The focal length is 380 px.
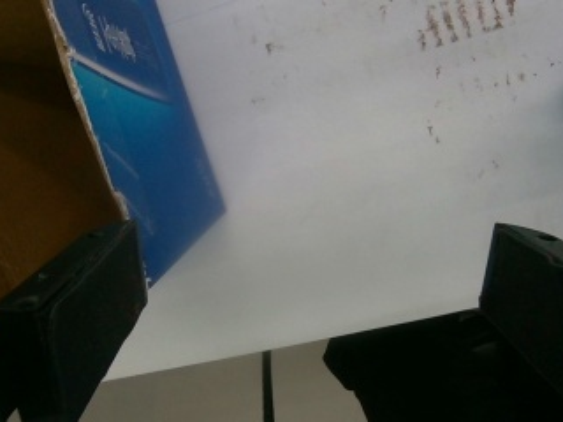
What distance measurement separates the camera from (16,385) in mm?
60

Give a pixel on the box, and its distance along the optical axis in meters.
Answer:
[32,150], 0.252 meters

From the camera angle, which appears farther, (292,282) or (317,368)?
(317,368)

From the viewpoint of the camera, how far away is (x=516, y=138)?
30.6 centimetres

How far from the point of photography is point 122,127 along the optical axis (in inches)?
7.31

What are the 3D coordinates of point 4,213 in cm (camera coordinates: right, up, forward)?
(-16.2, -0.2, 21.7)

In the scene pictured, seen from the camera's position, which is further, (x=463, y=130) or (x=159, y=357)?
(x=159, y=357)

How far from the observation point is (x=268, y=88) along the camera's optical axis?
308 mm

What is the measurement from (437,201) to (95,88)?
0.27m

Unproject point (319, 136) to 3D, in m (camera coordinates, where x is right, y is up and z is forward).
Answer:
(0.031, 0.061, 0.314)

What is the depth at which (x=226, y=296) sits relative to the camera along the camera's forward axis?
13.77 inches

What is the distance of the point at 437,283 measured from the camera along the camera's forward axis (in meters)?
0.34

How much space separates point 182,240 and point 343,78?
182 mm

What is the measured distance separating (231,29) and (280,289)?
0.22 meters

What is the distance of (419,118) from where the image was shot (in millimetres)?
307

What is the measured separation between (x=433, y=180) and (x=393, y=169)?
0.113ft

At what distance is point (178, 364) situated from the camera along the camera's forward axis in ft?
1.20

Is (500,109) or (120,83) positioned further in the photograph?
(500,109)
